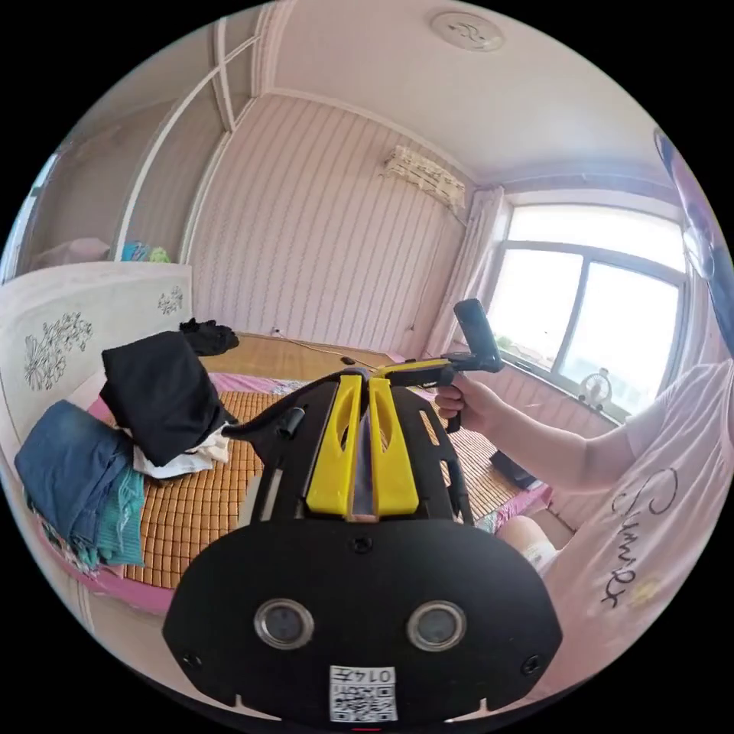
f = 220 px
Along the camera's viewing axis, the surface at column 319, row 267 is 7.2ft out.
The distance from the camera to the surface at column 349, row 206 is 6.4ft.
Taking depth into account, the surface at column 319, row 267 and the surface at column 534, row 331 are 8.6ft apart.
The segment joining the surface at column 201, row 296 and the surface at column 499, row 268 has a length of 12.0ft.
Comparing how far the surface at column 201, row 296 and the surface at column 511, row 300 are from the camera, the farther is the surface at column 511, row 300.
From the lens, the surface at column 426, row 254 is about 8.3ft away.
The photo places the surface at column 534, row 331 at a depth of 6.8ft.
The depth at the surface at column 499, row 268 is 7.9ft.
